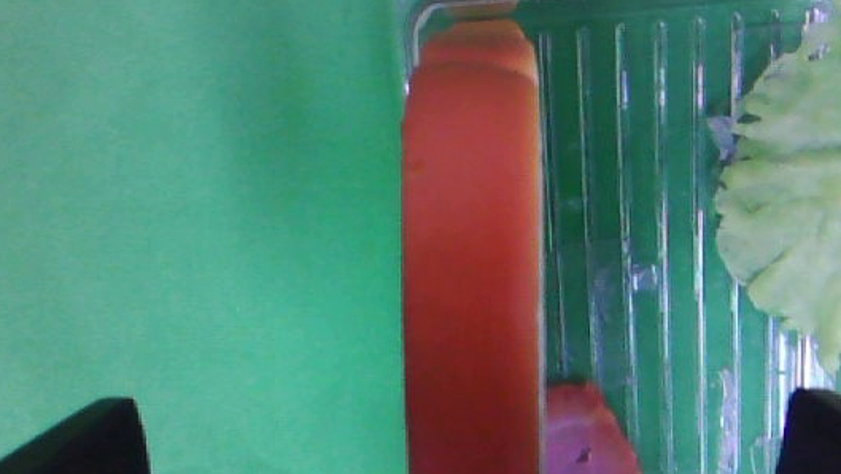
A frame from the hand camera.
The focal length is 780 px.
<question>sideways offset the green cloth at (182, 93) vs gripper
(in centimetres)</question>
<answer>left 7.9</answer>
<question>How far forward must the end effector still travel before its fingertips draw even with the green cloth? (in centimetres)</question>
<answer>12.6</answer>
